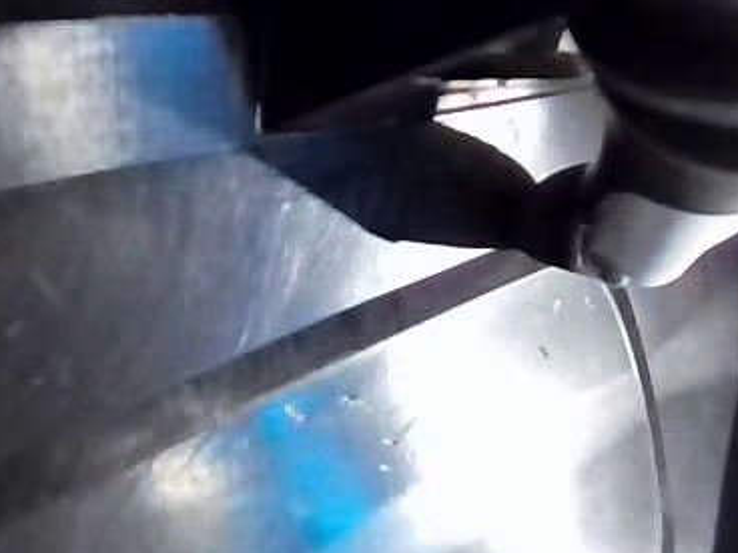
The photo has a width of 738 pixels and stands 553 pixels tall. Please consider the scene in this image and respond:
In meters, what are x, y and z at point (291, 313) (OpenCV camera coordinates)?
(-0.011, 0.005, 0.090)

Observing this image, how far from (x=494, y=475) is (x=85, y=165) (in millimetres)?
81

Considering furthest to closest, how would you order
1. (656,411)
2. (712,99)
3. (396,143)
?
(656,411) > (396,143) > (712,99)

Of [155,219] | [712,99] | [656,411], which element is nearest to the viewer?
[712,99]

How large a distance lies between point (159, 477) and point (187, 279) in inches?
1.01

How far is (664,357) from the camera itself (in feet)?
0.470

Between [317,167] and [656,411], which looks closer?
[317,167]

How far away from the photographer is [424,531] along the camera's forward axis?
0.099m

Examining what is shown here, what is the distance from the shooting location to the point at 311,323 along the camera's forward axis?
9.2 centimetres

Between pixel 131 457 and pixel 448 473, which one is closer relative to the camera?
pixel 131 457

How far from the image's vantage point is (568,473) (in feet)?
0.391

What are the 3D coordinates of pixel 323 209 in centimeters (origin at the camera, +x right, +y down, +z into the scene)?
(-0.7, -1.0, 9.4)

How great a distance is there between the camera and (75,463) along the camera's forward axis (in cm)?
7.2

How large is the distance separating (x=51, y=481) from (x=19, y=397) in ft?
0.035

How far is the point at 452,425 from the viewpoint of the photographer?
0.104 metres

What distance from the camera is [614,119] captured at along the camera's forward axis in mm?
69

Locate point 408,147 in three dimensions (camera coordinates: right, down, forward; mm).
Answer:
(6, -21, 103)

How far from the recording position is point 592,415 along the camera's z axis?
12.5 centimetres

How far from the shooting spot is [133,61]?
0.080 meters

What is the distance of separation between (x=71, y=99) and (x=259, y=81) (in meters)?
0.025

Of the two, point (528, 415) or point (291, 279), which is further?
point (528, 415)
